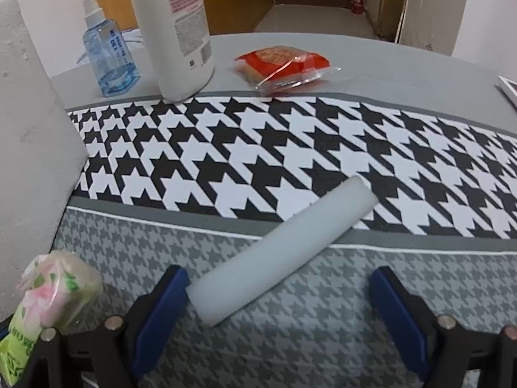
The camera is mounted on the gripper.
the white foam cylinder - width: 0.9 inches
